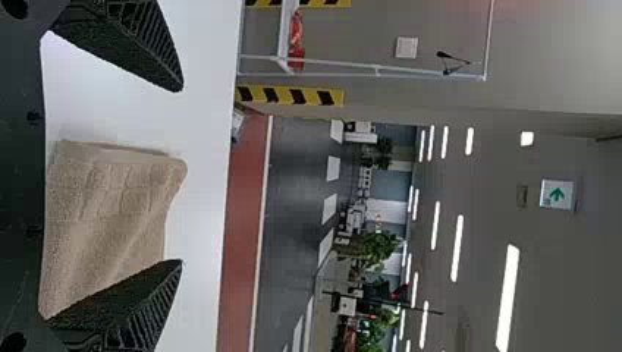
1. Give me the difference in range between the surface at (528, 166) and the surface at (74, 123), the first being farther.
about 10.5 ft
2. Give me the difference in range between the surface at (436, 118) and the surface at (170, 255), the first being farther.
about 6.0 ft
3. Give me the difference in range between the surface at (467, 195) and the surface at (577, 176), the first being farther.
about 10.3 ft
4. Measure the straight-line distance from the surface at (436, 118) to the surface at (536, 74).
about 2.1 ft
5. How far from the camera would you say the surface at (536, 74) is?
about 5.9 ft
